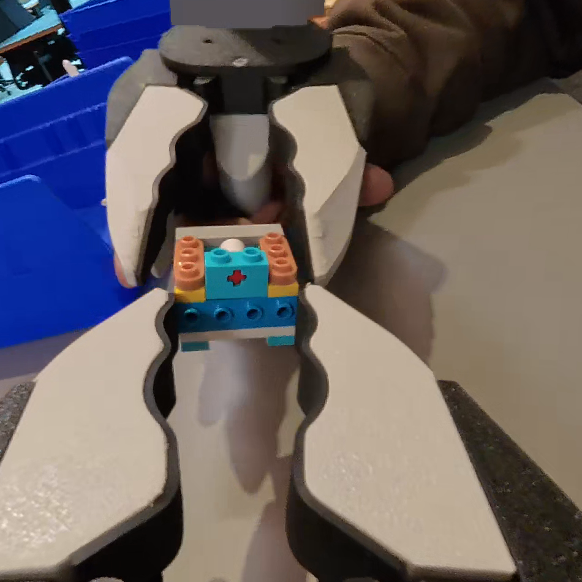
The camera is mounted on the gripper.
the point at <365, 125> z distance from camera - 184 mm
the point at <557, 195> ↔ the point at <365, 125> distance - 151 mm
the point at <223, 123>/the point at <493, 467> farther from lens - the point at <223, 123>
the point at <394, 494> camera depth - 72 mm
direct distance the point at <339, 187>–the point at <223, 123> - 81 mm
which nearer the point at <339, 187> or the point at <557, 195> - the point at <339, 187>
